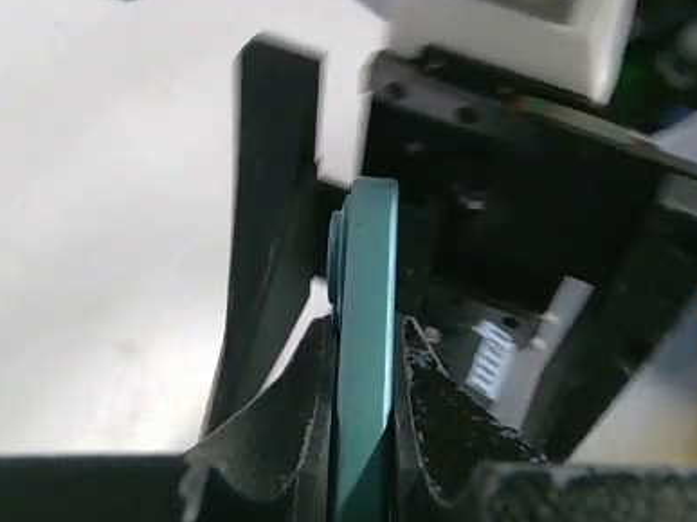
Find the depth of the phone at x=368, y=346. [centimetres] -> 10.4
I want to know how far the spot at pixel x=168, y=443 is from the phone at x=368, y=346. [centimetres] -> 44.2
What's the z-distance of the spot at pixel x=65, y=204 from the camera in centimetres? -> 56.2
Distance from the spot at pixel x=271, y=459 to the spot at pixel x=676, y=4 in centimetres? -> 19.9
Camera-to-spot at pixel x=519, y=364 range in centimetres? -> 66.6
Assess if the spot at pixel x=168, y=443 is at a larger distance from the camera than the spot at pixel x=271, y=459. -> Yes
